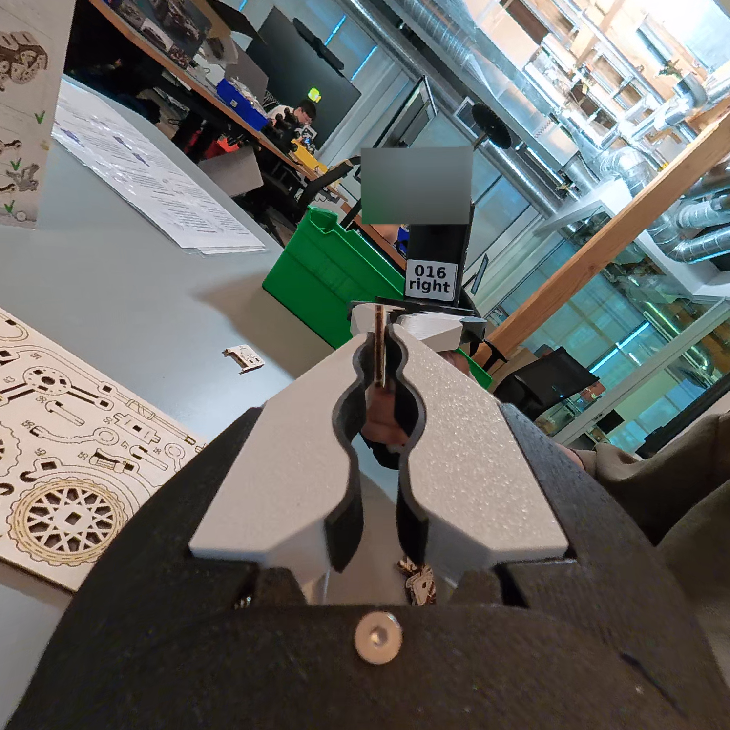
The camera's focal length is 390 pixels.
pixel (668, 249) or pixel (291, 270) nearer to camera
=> Pixel (291, 270), it seems.
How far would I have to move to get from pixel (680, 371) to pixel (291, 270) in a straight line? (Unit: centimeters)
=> Approximately 504 cm.
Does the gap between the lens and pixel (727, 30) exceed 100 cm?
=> Yes.
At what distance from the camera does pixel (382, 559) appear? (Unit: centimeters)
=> About 24 cm.
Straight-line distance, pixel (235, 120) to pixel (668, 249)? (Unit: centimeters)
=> That's roughly 370 cm.
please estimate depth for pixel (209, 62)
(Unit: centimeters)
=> It's about 242 cm away.
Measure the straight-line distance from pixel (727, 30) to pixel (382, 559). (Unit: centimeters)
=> The distance is about 290 cm.
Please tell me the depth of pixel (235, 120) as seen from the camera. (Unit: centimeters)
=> The camera is 257 cm from pixel (235, 120).
